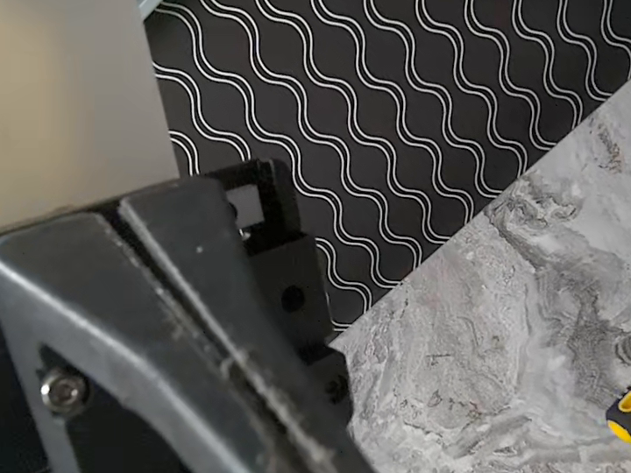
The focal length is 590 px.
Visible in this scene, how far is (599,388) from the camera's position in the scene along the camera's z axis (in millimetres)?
430

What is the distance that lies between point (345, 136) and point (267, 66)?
11.3 cm

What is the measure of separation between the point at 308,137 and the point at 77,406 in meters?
0.577

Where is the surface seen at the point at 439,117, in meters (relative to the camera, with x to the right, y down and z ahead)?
(0.139, -0.124, 0.691)

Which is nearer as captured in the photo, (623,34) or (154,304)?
(154,304)

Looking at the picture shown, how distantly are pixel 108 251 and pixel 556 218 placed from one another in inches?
21.74

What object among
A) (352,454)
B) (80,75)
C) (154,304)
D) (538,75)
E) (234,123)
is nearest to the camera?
(352,454)

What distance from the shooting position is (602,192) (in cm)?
56.3

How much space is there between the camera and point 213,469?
64 millimetres

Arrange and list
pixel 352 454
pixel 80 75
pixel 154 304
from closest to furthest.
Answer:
pixel 352 454 < pixel 154 304 < pixel 80 75

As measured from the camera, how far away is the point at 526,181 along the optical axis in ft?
2.128

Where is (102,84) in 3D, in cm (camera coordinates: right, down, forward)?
(-4.5, -2.9, 12.4)

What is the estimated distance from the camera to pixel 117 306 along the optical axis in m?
0.082

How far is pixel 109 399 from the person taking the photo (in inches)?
3.91

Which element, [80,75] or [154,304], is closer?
[154,304]

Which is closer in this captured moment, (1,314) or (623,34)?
(1,314)

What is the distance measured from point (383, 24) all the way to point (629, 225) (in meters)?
0.306

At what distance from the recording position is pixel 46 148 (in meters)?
0.120

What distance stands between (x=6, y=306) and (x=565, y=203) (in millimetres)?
572

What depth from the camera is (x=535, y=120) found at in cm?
72.3

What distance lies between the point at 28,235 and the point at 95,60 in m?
0.041

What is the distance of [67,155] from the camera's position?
0.403ft

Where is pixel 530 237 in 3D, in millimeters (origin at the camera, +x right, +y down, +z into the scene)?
(207, 4, 584)
